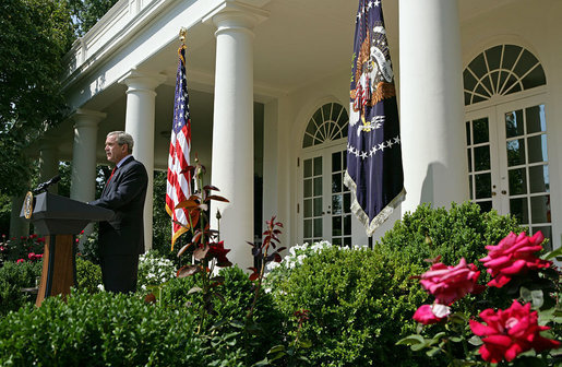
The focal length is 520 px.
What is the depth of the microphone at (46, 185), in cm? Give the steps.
Opposite edges: (32, 192), (61, 177)
Physical size across the line of sight ≈ 25.4 cm
Apparent size = √((61 - 32)² + (192 - 177)²) = 33 px
Distance from the camera = focal length · physical size / apparent size = 520 · 25.4 / 33 = 400.2 cm
